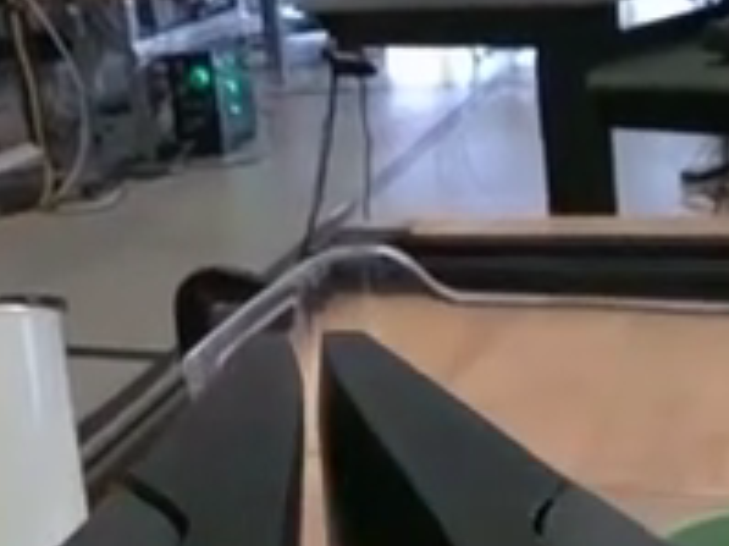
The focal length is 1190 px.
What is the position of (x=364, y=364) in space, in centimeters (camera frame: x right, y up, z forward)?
(0.0, -0.7, 9.9)

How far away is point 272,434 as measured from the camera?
84mm

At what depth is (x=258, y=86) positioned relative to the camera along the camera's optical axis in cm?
532.0

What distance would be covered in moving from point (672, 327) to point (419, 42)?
0.693 meters

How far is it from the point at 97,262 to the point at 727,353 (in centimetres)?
310.0

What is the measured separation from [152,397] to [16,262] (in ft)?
10.583

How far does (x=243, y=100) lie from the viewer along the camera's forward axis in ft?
16.339

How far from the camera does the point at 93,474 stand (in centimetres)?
59.0

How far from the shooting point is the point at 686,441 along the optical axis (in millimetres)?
595

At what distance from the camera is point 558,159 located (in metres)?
1.267

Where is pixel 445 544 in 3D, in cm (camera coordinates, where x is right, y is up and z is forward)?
(0.4, -1.6, 7.2)

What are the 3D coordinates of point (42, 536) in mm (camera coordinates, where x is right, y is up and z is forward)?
(-69, -56, 250)

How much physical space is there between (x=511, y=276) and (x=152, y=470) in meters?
0.743

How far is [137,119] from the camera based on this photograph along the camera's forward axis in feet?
15.994

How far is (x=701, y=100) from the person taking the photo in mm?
1106

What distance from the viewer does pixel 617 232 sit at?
2.834ft
